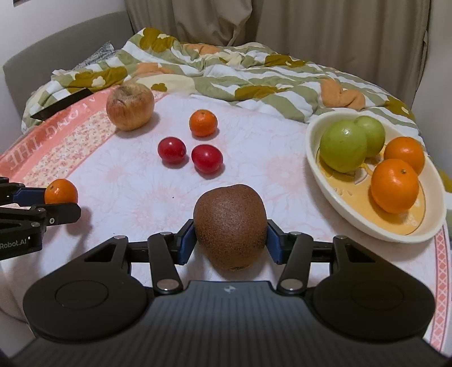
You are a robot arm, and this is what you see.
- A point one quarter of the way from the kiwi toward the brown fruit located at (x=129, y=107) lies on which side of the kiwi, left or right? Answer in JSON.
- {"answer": "left"}
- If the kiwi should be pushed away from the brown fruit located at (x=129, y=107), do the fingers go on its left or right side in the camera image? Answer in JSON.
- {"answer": "left"}
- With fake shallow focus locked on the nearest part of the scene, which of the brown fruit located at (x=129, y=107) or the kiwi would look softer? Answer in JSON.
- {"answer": "the brown fruit"}
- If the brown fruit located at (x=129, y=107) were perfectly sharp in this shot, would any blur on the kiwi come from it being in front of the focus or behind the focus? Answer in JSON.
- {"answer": "in front of the focus"}
